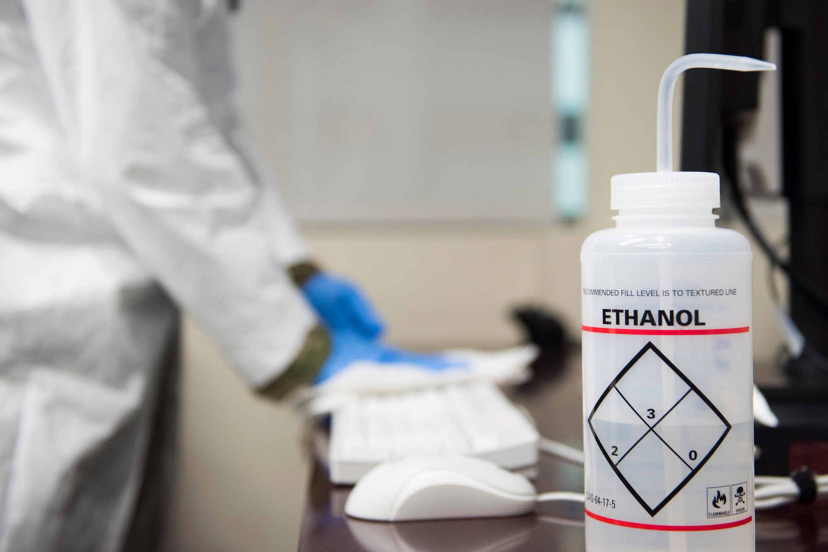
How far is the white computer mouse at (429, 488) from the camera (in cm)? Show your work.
Endpoints: (347, 499), (536, 491)
Actual span ≈ 11.0 cm
Apparent span = √((536 - 347)² + (499 - 491)²) = 189 px
Focal length ≈ 580 px
Distance = focal length · actual span / apparent span = 580 · 11.0 / 189 = 33.8 cm
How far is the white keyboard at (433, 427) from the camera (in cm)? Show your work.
Endpoints: (328, 452), (538, 432)
Actual span ≈ 17.9 cm
Apparent span = √((538 - 328)² + (452 - 432)²) = 211 px
Distance = focal length · actual span / apparent span = 580 · 17.9 / 211 = 49.2 cm
